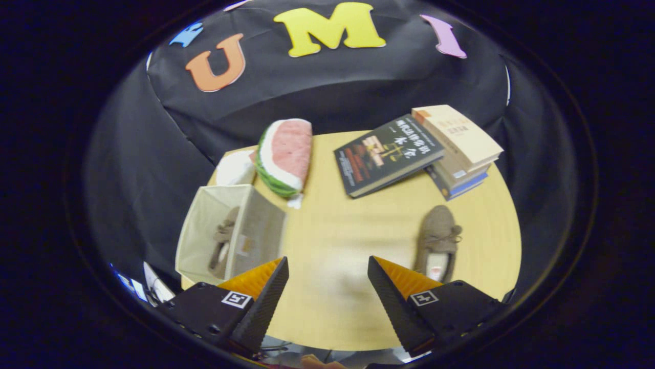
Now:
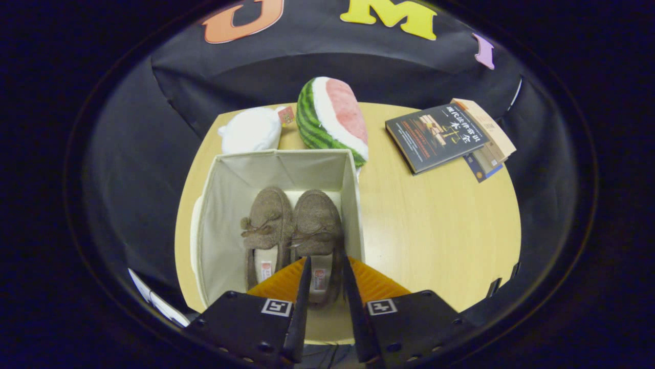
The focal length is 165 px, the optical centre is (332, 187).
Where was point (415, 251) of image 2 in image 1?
[336, 269]
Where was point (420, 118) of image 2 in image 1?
[364, 141]
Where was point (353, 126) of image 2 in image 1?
[284, 163]
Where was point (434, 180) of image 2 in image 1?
[376, 203]
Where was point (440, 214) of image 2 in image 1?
[374, 237]
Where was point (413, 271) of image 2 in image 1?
[332, 288]
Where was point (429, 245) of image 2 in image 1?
[353, 267]
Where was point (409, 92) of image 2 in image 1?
[380, 113]
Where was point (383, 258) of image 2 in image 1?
[305, 269]
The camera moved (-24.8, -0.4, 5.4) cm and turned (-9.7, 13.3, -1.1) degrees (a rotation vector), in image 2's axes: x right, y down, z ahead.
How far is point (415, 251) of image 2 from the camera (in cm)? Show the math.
Same point in image 1: (336, 269)
Lens distortion: too large to triangulate
Depth: about 29.2 cm
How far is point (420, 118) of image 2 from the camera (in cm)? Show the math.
Same point in image 1: (364, 141)
Lens distortion: too large to triangulate
Depth: about 36.7 cm
